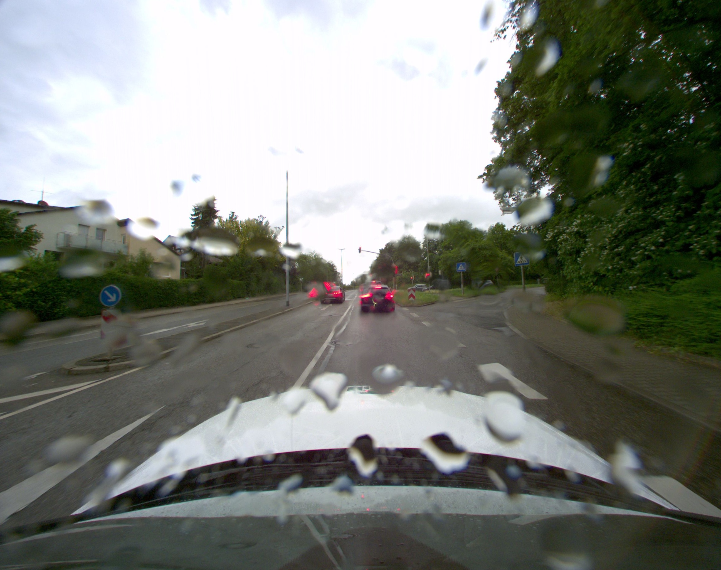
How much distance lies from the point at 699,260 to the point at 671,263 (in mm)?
395

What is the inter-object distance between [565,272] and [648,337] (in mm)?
5036

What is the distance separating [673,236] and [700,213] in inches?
23.4

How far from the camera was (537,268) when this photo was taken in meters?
16.2

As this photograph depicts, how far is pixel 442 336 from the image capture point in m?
7.82

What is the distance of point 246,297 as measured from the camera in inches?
1306

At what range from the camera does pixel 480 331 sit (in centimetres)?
861

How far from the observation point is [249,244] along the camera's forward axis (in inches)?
1399

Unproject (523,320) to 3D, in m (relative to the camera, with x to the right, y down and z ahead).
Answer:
(5.95, 1.38, 10.12)

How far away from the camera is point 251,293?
34.3 m

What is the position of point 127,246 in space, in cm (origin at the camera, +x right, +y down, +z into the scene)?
(-2368, -364, 2686)

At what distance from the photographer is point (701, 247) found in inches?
207

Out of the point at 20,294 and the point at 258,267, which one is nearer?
the point at 20,294

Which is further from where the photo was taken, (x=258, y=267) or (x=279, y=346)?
(x=258, y=267)

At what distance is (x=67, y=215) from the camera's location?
2370cm

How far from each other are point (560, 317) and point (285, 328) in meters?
10.1

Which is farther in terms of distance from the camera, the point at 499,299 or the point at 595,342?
the point at 499,299

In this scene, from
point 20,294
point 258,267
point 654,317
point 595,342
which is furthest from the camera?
point 258,267

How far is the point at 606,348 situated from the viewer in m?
5.69

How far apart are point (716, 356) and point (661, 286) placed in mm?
2125

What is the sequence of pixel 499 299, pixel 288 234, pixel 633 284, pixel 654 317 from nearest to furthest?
pixel 654 317, pixel 633 284, pixel 288 234, pixel 499 299

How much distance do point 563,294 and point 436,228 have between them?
49.3 metres

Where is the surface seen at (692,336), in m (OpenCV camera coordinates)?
(5.79, 0.93, 4.78)
